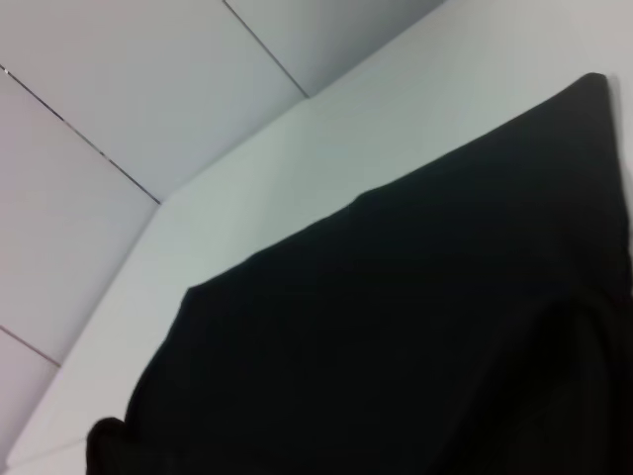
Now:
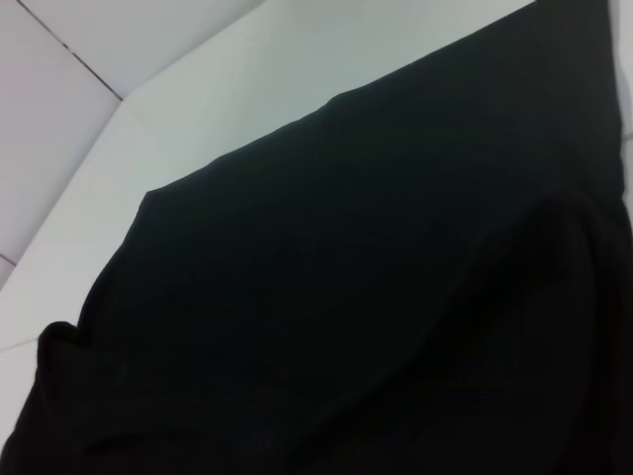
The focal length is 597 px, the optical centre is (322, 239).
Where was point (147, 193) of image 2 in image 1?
[189, 289]
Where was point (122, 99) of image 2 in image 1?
[160, 203]
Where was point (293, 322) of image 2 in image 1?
[329, 420]
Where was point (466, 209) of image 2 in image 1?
[488, 304]
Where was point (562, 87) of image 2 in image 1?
[569, 185]
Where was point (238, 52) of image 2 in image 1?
[267, 155]
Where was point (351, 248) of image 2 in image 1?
[381, 344]
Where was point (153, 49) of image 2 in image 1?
[189, 155]
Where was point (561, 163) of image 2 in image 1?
[574, 258]
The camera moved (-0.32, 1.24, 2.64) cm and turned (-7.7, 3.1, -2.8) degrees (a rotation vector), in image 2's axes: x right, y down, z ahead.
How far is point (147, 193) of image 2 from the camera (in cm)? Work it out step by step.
Same point in image 1: (189, 289)
Lens distortion: small
Corrected for the turn = (189, 289) rotated by (7.7, -3.1, 2.8) degrees = (154, 201)
Shift in y = 201 − 193 = 8 px, too small to triangulate
Depth ≈ 74.9 cm
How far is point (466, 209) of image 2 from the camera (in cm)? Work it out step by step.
Same point in image 1: (488, 304)
Lens distortion: small
Corrected for the turn = (488, 304) rotated by (7.7, -3.1, 2.8) degrees = (451, 230)
Shift in y = 230 − 209 = 21 px
Pixels from centre = 230 − 239 = -9 px
Depth = (focal length × move down − pixels from centre × move ahead) / shift = (597 × 1.24 − (-9) × 2.64) / 21 = (740.28 − (-23.76)) / 21 = 764.04 / 21 = 36.4 cm
